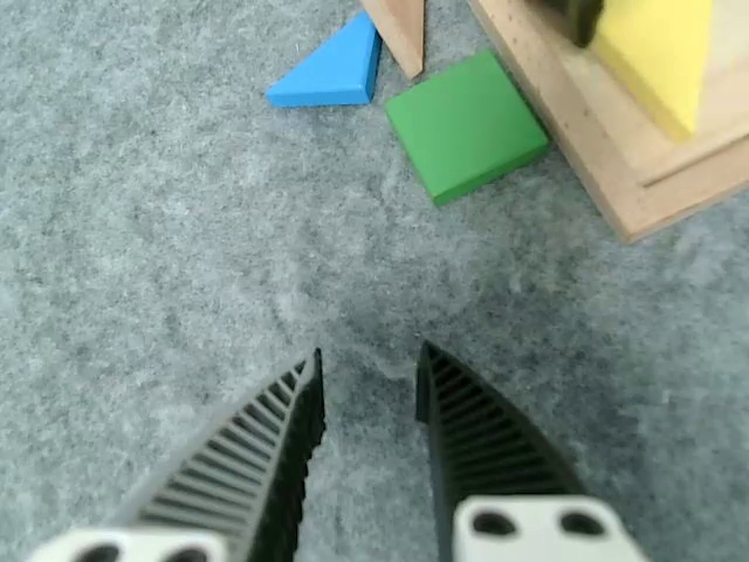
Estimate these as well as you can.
(1) right or left: where does the light blue triangle have to go to get to the green square block near (467, 124)?
[A] left [B] right
Solution: [B]
(2) Is the width of the green square block near (467, 124) over 8 centimetres?
[A] Yes [B] No
Solution: [B]
